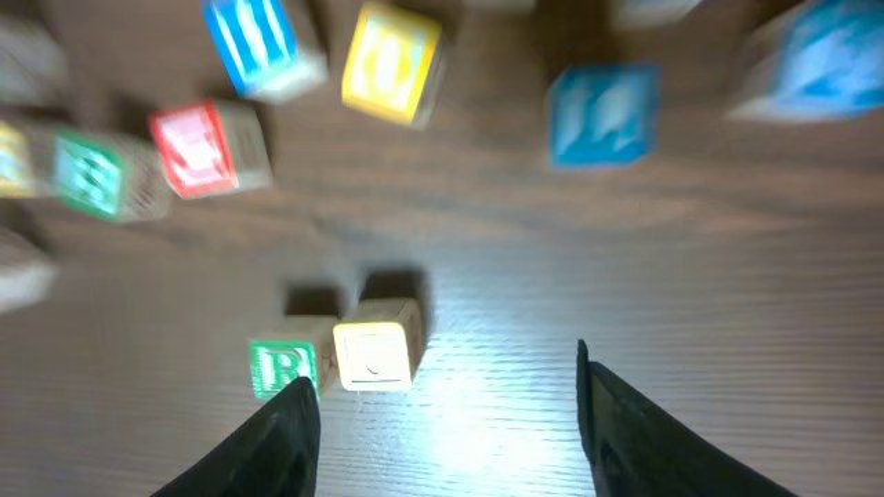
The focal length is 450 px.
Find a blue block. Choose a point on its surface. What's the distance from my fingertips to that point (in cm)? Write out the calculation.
Where the fingertips would meet: at (436, 410), depth ≈ 9.5 cm
Blue block: at (602, 97), depth ≈ 15.1 cm
Ahead = object depth − fingertip depth = 15.1 − 9.5 = 5.6 cm
Right of the fingertips ≈ 5.6 cm
Down from the fingertips ≈ -8.5 cm
Distance = √(ahead² + right² + down²) = √(5.6² + 5.6² + (-8.5)²) = 11.6 cm
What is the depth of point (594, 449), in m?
0.087
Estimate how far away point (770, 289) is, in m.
0.183
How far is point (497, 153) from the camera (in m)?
0.191
